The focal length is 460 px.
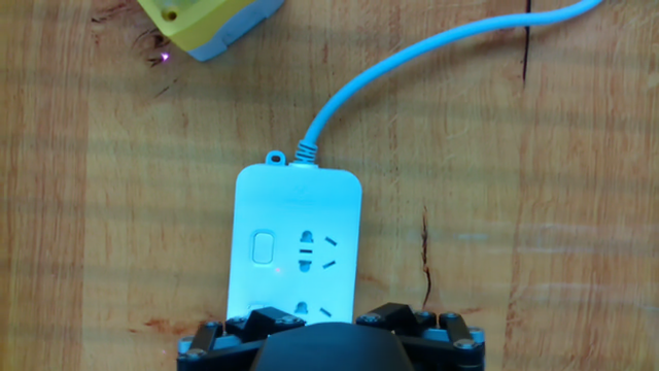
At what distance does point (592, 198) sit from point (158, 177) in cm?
28.0

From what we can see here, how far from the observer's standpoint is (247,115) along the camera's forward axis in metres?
0.294

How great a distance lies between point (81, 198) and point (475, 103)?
0.840 feet

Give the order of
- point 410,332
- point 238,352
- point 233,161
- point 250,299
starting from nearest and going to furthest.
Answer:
point 238,352 < point 410,332 < point 250,299 < point 233,161

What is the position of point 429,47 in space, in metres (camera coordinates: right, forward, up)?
(0.057, 0.276, 0.085)

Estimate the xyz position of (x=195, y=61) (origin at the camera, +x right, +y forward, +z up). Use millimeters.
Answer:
(-86, 291, 81)

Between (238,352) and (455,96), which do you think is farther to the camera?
(455,96)

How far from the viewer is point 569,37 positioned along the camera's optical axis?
29.7 cm

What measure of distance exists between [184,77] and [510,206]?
223 mm

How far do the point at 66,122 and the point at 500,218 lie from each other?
11.10 inches

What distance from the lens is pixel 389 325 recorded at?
0.500 ft

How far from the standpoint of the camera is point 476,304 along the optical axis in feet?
1.004

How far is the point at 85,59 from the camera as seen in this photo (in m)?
0.288

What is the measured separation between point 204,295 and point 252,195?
8.1cm

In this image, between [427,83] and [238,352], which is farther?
[427,83]

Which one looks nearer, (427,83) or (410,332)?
(410,332)

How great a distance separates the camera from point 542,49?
0.297 meters

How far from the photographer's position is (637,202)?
0.305 m

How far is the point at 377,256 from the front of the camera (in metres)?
0.302

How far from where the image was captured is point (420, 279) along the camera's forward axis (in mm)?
304

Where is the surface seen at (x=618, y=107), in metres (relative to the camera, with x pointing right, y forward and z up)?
(0.184, 0.301, 0.054)

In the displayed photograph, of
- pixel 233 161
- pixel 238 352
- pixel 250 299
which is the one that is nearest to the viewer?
pixel 238 352

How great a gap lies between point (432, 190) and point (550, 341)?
128 millimetres
